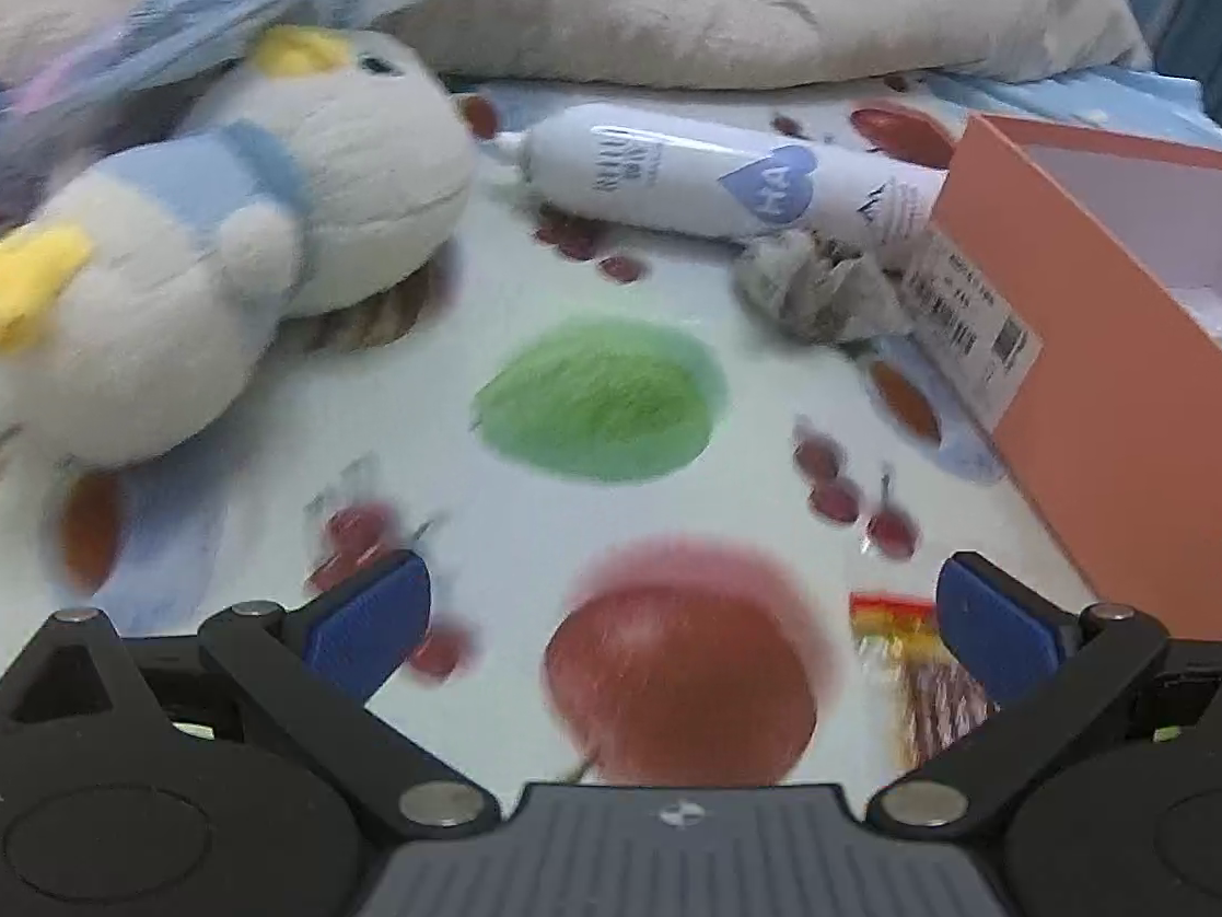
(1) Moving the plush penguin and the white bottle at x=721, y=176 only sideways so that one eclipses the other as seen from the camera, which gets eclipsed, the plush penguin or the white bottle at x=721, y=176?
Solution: the white bottle
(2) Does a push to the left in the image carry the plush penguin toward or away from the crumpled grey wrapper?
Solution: away from
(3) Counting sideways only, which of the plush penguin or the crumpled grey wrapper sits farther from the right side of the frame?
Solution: the plush penguin
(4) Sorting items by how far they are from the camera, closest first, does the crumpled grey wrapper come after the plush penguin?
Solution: yes
